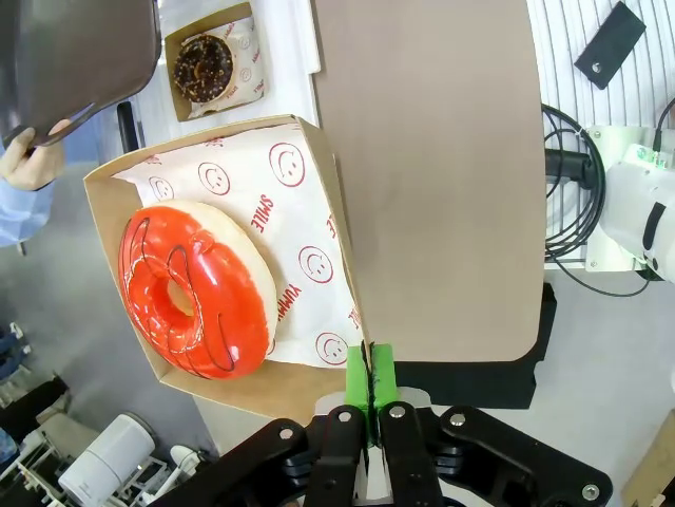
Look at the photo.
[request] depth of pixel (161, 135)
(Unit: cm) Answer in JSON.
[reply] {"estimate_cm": 52}
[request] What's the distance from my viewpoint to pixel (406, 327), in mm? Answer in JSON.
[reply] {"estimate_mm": 531}
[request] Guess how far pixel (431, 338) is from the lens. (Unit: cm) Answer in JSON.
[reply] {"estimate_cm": 53}
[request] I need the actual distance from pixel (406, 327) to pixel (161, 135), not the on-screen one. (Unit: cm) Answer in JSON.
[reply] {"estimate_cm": 46}
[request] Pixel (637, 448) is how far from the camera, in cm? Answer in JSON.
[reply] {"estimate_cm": 134}
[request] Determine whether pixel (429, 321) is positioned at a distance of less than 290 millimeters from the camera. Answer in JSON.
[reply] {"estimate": false}
